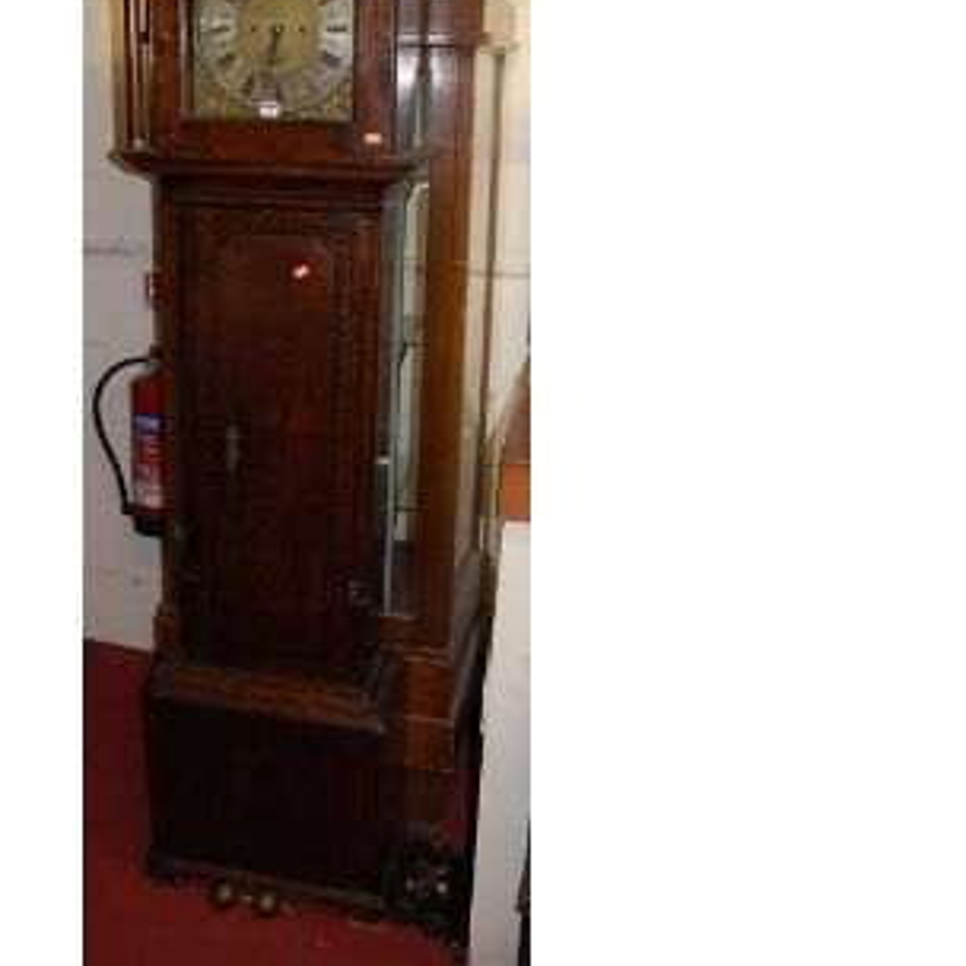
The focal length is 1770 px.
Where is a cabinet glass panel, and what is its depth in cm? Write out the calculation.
Position in the image: (475, 300)
Edge pixels: (462, 560), (487, 52)
Size in the image = √((487 - 462)² + (560 - 52)²) = 509 px
Actual size ≈ 105.3 cm
Depth = focal length · actual size / size in the image = 1770 · 105.3 / 509 = 366.2 cm
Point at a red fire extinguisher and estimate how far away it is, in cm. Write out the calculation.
Position in the image: (141, 443)
Edge pixels: (131, 357), (144, 535)
Size in the image = √((144 - 131)² + (535 - 357)²) = 178 px
Actual size ≈ 38.4 cm
Depth = focal length · actual size / size in the image = 1770 · 38.4 / 178 = 381.8 cm
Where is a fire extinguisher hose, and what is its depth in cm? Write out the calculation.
Position in the image: (106, 430)
Edge pixels: (115, 363), (122, 513)
Size in the image = √((122 - 115)² + (513 - 363)²) = 150 px
Actual size ≈ 33.8 cm
Depth = focal length · actual size / size in the image = 1770 · 33.8 / 150 = 398.8 cm
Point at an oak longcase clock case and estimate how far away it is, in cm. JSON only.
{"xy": [303, 322], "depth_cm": 303.3}
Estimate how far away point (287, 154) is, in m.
2.957
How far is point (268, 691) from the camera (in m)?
3.196
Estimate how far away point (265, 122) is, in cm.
296.3
